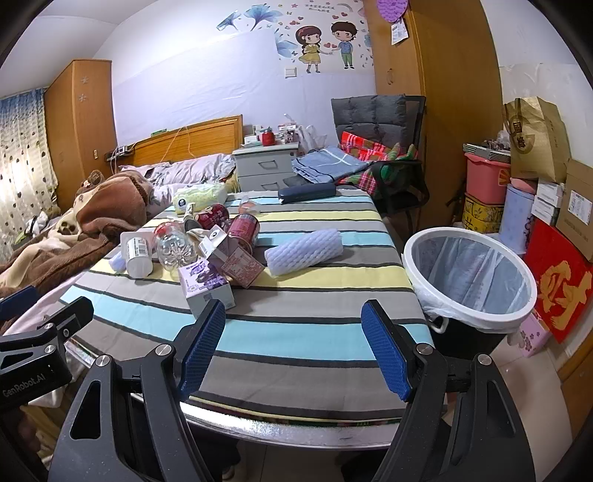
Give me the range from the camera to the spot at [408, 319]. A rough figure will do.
20 centimetres.
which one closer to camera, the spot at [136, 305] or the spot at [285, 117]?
The spot at [136, 305].
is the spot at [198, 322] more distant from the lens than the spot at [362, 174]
No.
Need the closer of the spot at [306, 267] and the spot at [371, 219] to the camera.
The spot at [306, 267].
